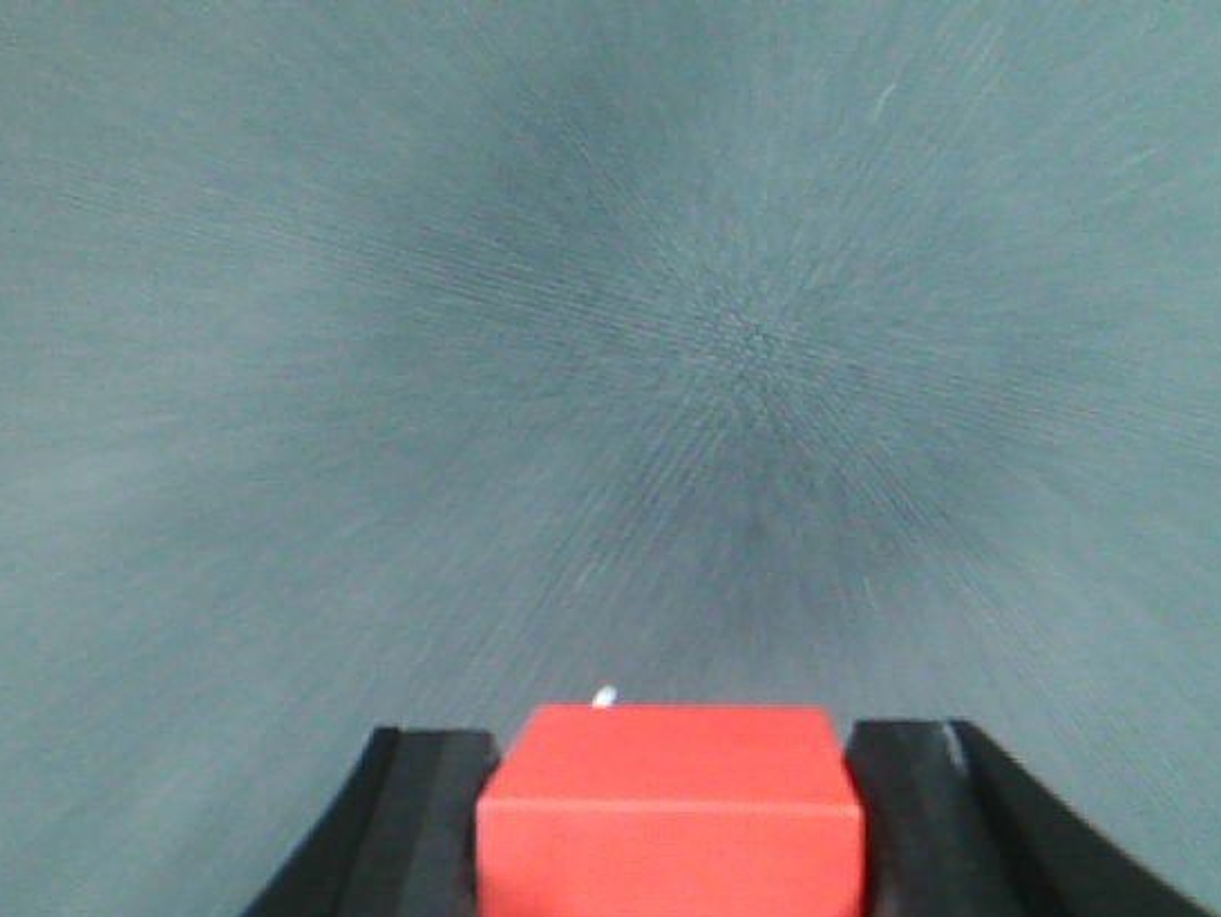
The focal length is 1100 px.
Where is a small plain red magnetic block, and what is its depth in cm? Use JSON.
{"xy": [671, 851], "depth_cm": 9.7}
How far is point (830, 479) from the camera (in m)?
0.194
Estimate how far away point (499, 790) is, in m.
0.100
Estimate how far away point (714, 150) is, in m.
0.199
